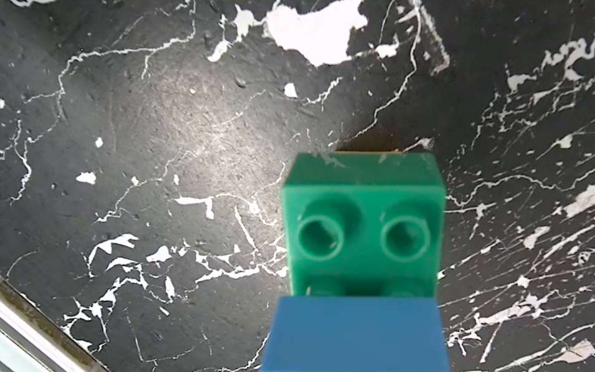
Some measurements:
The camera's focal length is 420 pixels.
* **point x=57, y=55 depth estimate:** 0.202 m.
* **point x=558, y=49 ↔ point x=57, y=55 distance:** 0.211 m.
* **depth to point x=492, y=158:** 0.183 m.
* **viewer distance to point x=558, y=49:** 0.162 m.
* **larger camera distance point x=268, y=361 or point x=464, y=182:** Point x=464, y=182.
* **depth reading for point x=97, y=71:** 0.202 m.
